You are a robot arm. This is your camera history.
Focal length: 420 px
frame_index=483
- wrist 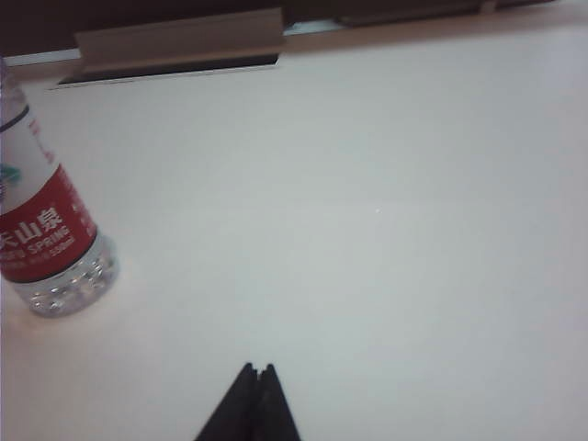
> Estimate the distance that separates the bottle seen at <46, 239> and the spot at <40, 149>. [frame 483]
About 5.2 centimeters
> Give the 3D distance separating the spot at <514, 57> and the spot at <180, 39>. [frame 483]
About 51.3 centimeters
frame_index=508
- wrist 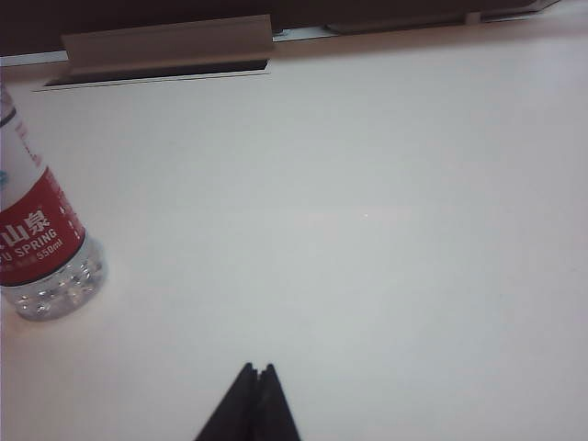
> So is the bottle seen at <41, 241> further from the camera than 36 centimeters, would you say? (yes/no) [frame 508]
No
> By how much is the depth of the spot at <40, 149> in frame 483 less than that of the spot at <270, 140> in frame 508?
20.8 centimeters
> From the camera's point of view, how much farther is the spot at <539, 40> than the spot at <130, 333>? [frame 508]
About 31.9 centimeters
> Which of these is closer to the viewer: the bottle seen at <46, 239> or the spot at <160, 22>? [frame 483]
The bottle seen at <46, 239>
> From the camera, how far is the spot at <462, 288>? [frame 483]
About 25.3 centimeters
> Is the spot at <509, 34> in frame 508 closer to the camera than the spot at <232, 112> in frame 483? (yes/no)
No
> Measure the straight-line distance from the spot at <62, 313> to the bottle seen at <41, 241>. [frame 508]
About 5.7 centimeters
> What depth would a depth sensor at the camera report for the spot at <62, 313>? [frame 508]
About 27.7 centimeters
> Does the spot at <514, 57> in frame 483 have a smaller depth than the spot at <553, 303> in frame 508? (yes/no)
No
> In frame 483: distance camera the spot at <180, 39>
About 70.8 centimeters
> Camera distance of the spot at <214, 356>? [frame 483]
About 24.0 centimeters
